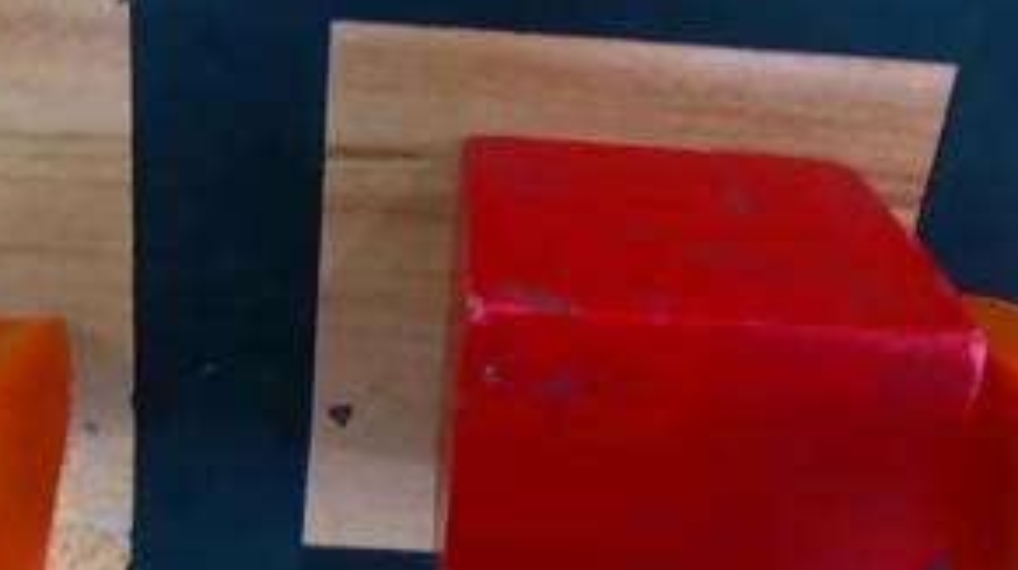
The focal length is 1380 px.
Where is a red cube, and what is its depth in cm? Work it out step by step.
Pixel: (718, 365)
Endpoints: (445, 416), (961, 452)
Apparent size = √((961 − 445)² + (452 − 416)²) = 517 px
Physical size ≈ 4.0 cm
Depth = focal length × physical size / apparent size = 1380 × 4.0 / 517 = 10.7 cm
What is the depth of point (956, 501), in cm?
12.5
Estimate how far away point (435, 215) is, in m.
0.14
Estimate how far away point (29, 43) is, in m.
0.14
